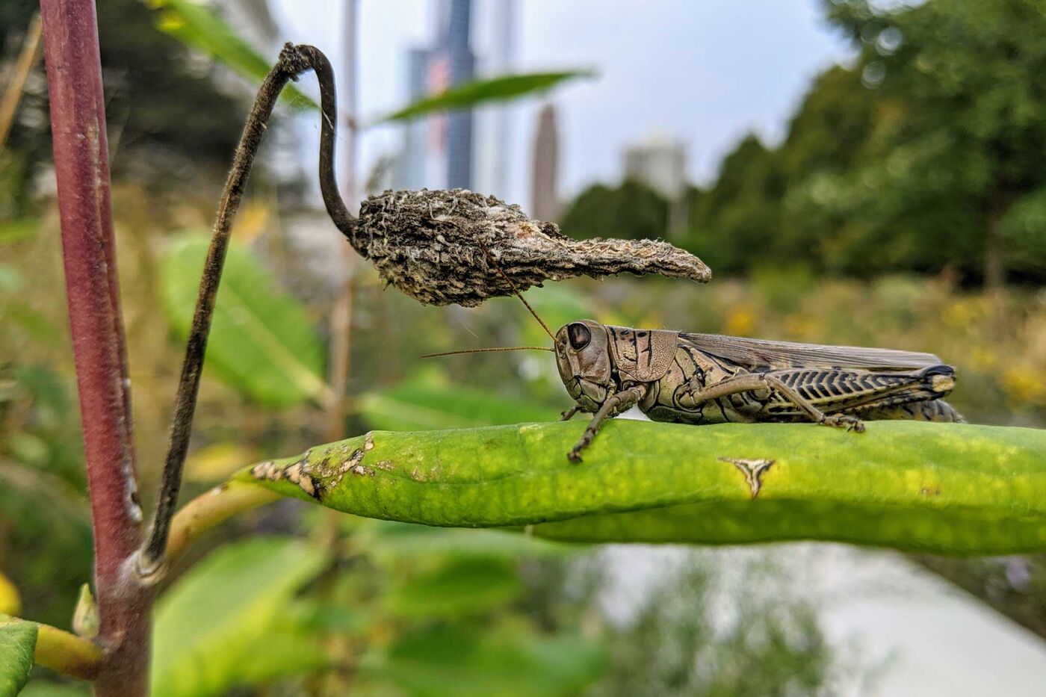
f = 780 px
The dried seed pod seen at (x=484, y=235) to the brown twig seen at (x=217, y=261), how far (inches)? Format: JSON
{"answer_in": 1.1}

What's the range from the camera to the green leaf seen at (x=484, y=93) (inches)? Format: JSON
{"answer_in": 7.5}

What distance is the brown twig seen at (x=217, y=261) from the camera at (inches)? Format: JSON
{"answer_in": 3.0}

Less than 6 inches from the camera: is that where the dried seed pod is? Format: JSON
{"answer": true}

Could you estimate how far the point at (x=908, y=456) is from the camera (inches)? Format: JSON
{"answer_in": 3.2}

